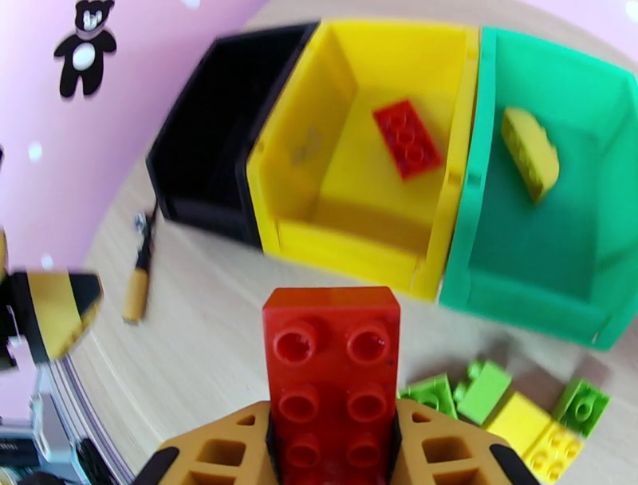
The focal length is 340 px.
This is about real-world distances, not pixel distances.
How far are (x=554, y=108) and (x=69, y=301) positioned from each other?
13.73 inches

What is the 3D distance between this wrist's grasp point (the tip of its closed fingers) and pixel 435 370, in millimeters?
134

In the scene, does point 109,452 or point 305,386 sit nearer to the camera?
point 305,386

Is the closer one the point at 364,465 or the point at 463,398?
the point at 364,465

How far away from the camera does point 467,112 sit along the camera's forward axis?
0.155m

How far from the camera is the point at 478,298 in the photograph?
0.548ft

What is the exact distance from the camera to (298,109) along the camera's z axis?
0.682ft

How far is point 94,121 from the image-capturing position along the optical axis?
34.0 cm

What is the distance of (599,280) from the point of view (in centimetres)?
16.3

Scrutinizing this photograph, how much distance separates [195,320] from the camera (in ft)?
0.911

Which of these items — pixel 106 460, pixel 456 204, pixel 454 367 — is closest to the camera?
pixel 456 204

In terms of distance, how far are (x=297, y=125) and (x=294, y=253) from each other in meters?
0.084

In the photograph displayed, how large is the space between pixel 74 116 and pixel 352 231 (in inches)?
15.66

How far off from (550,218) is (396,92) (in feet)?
0.530

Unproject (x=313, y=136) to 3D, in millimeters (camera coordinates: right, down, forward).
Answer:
(-11, -82, 231)

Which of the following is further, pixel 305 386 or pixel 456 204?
pixel 456 204

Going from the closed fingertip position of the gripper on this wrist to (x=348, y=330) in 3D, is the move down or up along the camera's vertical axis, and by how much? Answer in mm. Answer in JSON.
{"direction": "up", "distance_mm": 32}

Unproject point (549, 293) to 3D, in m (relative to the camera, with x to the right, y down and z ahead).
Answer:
(0.117, 0.023, 0.149)

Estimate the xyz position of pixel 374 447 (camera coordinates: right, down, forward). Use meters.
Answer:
(0.011, 0.047, 0.070)

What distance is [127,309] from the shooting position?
28.7 cm

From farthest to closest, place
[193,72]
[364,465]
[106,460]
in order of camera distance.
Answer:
[106,460] > [193,72] > [364,465]

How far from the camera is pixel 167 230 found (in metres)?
0.319

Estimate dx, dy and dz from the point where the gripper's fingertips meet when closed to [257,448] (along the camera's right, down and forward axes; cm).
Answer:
(-1.8, -0.5, -2.6)

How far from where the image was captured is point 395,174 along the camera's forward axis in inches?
9.55

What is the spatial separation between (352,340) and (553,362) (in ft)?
0.605

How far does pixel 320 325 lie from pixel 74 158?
0.464 metres

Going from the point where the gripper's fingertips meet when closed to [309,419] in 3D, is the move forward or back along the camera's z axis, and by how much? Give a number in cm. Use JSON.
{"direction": "back", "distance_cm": 1.9}
